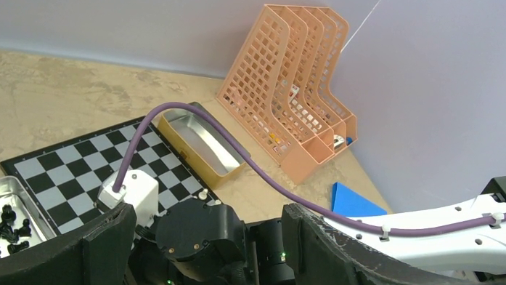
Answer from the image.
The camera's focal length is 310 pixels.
The metal tray @ x=1, y=192 — left of the gripper or not? (Y/N)
Y.
Lateral shift needed to align the end effector with the board @ x=60, y=171? Give it in cm. Roughly is fine.
left: 27
Does the TCP fall short of the metal tray @ x=1, y=192 after 30 cm along its heading? (Y/N)
N.
What forward distance along the gripper's axis separates the fingertips from the board @ x=60, y=171? Give it in cm. Roughly is fine.
24
